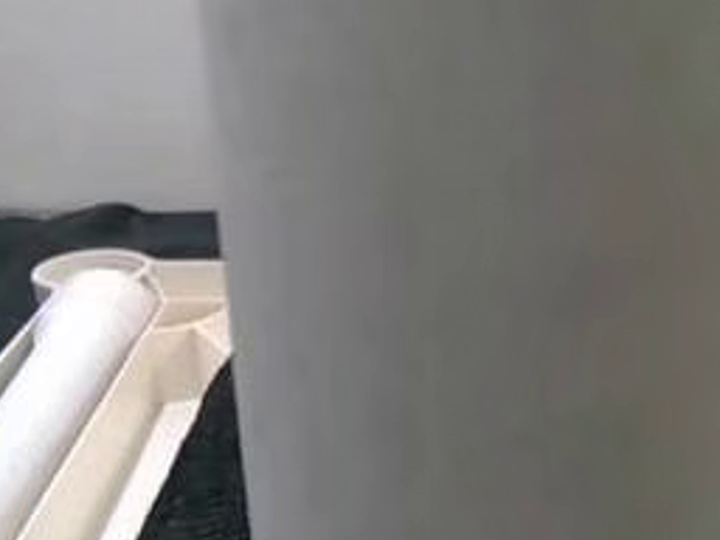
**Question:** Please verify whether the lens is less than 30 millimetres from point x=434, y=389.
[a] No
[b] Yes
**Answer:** [a] No

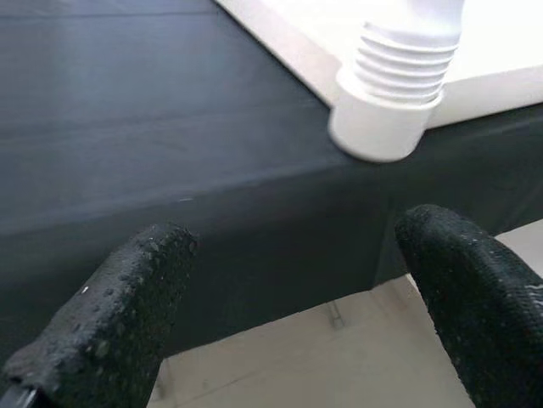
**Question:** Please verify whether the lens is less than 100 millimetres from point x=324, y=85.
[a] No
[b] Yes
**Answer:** [a] No

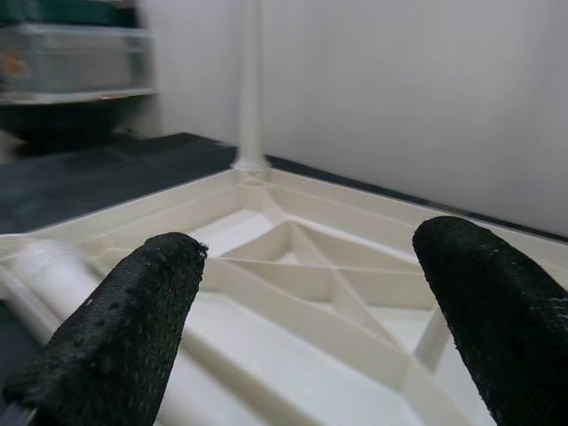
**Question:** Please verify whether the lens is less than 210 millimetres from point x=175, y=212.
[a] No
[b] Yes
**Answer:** [a] No

